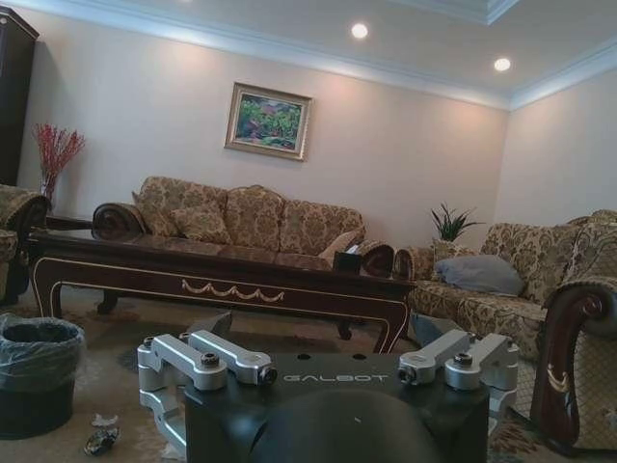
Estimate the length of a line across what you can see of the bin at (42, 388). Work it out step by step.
Real size ≈ 32.8 cm
Endpoints: (42, 317), (42, 433)
Apparent size = 433 - 317 = 116 px
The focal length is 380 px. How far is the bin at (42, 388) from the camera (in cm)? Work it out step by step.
Distance = focal length · real size / apparent size = 380 · 32.8 / 116 = 107.4 cm
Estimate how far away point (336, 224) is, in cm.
336.1
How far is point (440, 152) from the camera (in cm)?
382.4
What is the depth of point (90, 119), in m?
3.326
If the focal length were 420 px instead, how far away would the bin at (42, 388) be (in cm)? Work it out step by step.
Distance = focal length · real size / apparent size = 420 · 32.8 / 116 = 118.8 cm
